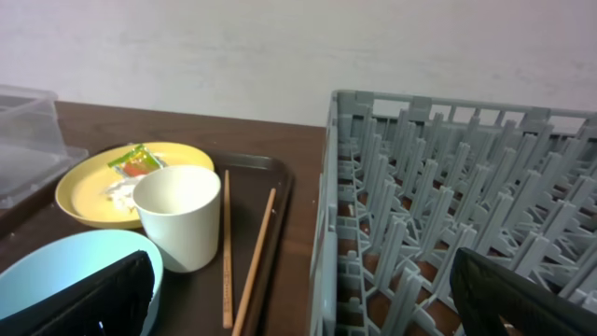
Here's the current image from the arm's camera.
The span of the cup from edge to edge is 0.064 metres.
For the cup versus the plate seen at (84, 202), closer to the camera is the cup.
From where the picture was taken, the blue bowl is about 0.260 metres away.
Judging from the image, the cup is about 0.100 metres long.
